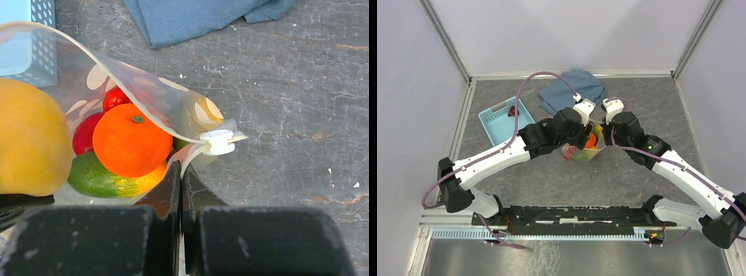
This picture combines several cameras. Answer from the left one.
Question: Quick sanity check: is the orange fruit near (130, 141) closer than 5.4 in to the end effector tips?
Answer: Yes.

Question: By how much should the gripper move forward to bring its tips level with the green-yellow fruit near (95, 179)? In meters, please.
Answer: Looks like 0.035 m.

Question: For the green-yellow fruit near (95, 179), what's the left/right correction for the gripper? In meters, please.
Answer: Close to 0.092 m left.

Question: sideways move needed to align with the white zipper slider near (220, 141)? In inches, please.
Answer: About 0.7 in right, I think.

